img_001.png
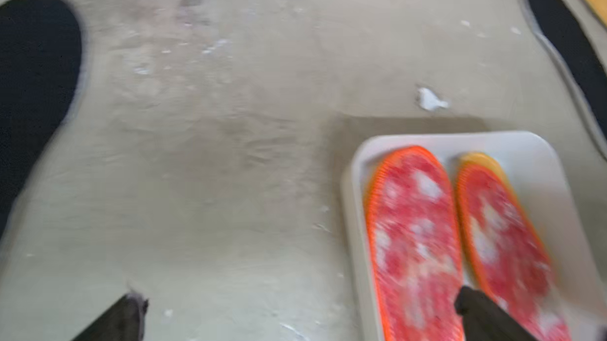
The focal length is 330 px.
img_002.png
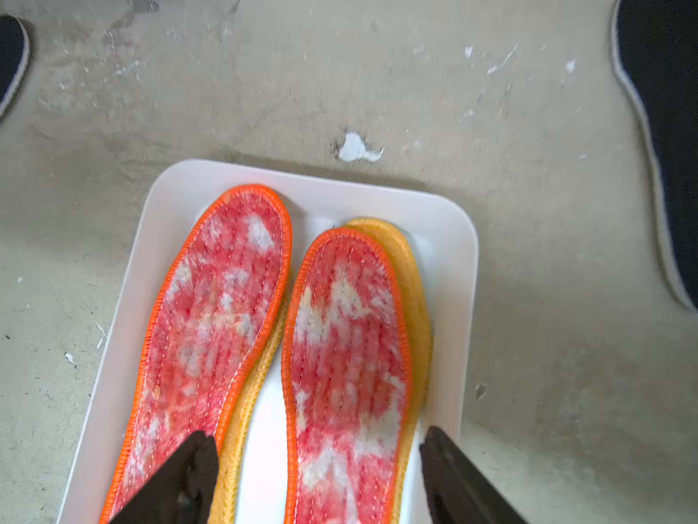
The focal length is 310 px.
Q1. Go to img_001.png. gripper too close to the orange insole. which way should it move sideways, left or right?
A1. Left.

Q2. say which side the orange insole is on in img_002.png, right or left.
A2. Left.

